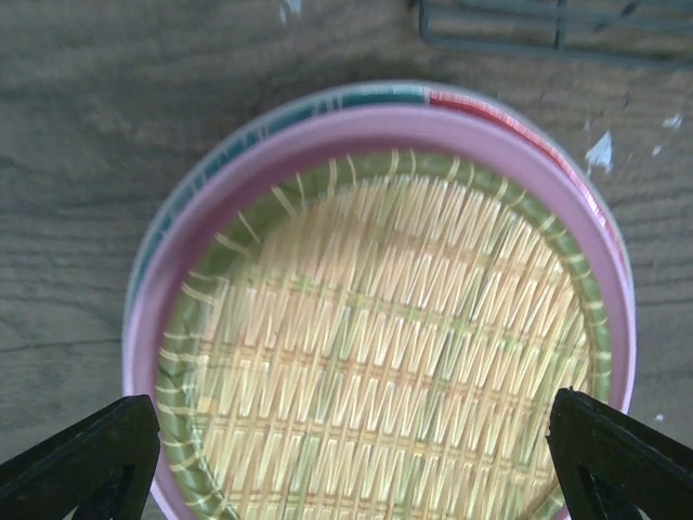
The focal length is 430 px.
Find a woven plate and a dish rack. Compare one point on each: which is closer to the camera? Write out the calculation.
Woven plate: pixel (376, 335), depth ~ 17.0 cm
Dish rack: pixel (617, 31), depth ~ 20.2 cm
Comparison: 17.0 < 20.2
Closer: woven plate
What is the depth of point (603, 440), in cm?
7.4
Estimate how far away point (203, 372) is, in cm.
15.3
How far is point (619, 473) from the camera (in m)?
0.07
